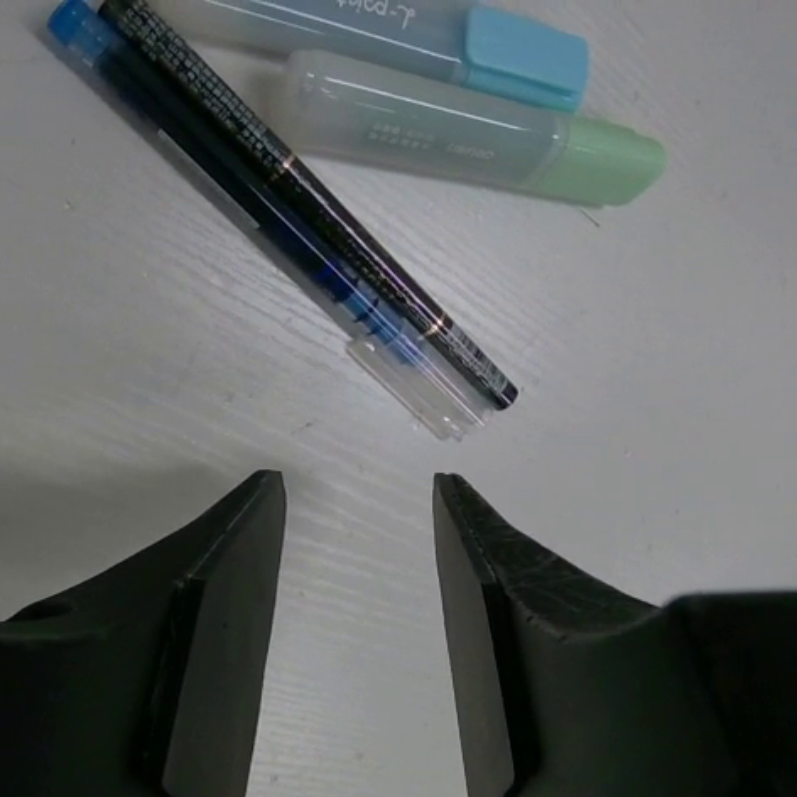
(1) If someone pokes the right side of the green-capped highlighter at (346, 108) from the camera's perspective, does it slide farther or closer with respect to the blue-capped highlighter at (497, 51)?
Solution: farther
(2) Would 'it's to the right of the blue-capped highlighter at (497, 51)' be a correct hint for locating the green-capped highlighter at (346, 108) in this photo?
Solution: no
